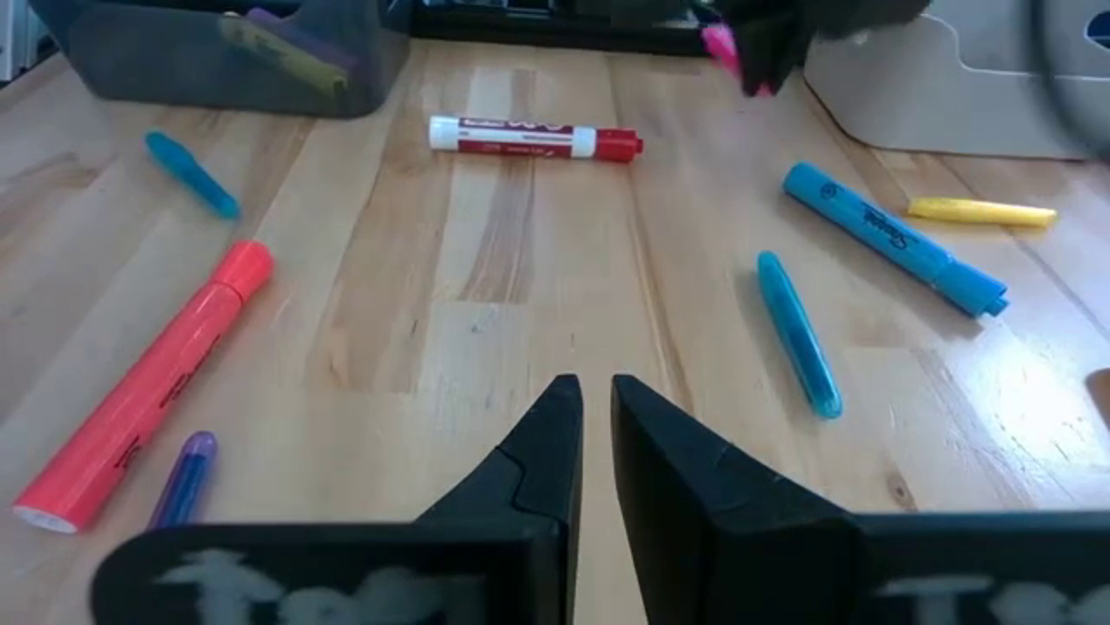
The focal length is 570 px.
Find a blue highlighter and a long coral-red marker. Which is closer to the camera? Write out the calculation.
Blue highlighter: at (958, 280), depth ≈ 26.0 cm
Long coral-red marker: at (59, 504), depth ≈ 15.9 cm
Depths: 15.9 < 26.0
Answer: long coral-red marker
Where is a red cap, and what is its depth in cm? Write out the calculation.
Location: (618, 148)
Endpoints: (597, 142), (642, 147)
Apparent span = √((642 - 597)² + (147 - 142)²) = 45 px
Physical span ≈ 2.6 cm
Depth = focal length · physical span / apparent span = 570 · 2.6 / 45 = 32.9 cm
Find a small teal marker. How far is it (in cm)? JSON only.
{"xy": [781, 296], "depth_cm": 24.9}
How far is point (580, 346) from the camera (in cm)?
23.1
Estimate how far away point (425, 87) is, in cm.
38.0
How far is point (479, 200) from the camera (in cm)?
29.6
